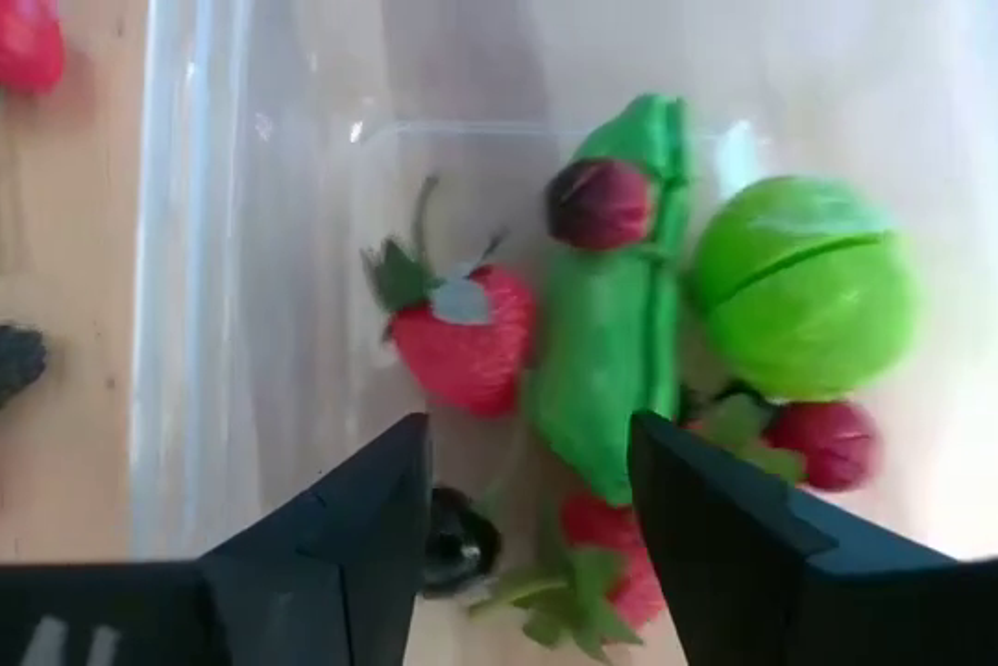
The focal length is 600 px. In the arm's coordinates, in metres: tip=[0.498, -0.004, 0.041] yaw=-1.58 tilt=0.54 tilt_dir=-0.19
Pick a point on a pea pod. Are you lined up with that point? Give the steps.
Pea pod: at (614, 304)
Going straight down, the gripper lands at: (506, 437)
Gap right in the image ≈ 0.019 m
Gap up in the image ≈ 0.027 m
Image right, in the arm's axes = (cos(yaw), sin(yaw)) = (cos(-1.58), sin(-1.58)) = (-0.009, -1.000)
Image up, in the arm's axes = (-sin(yaw), cos(yaw)) = (1.000, -0.009)
Move = gap right · image right + gap up · image up = 0.019 · (-0.009, -1.000) + 0.027 · (1.000, -0.009) = (0.027, -0.019) m
Goal = tip + move = (0.498, -0.004) + (0.027, -0.019) = (0.525, -0.023) m
Length of the move = √(0.027² + (-0.019)²) = 0.033 m
Lined up (within 0.02 m)? 0.033 ≥ 0.02, so no
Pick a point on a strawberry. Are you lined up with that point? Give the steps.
Strawberry: at (464, 343)
Going straight down, the gripper lands at: (506, 437)
Gap right in the image ≈ -0.013 m
Gap up in the image ≈ 0.019 m
Image right, in the arm's axes = (cos(yaw), sin(yaw)) = (cos(-1.58), sin(-1.58)) = (-0.009, -1.000)
Image up, in the arm's axes = (-sin(yaw), cos(yaw)) = (1.000, -0.009)
Move = gap right · image right + gap up · image up = -0.013 · (-0.009, -1.000) + 0.019 · (1.000, -0.009) = (0.019, 0.013) m
Goal = tip + move = (0.498, -0.004) + (0.019, 0.013) = (0.517, 0.009) m
Length of the move = √(0.019² + 0.013²) = 0.023 m
Lined up (within 0.02 m)? 0.023 ≥ 0.02, so no
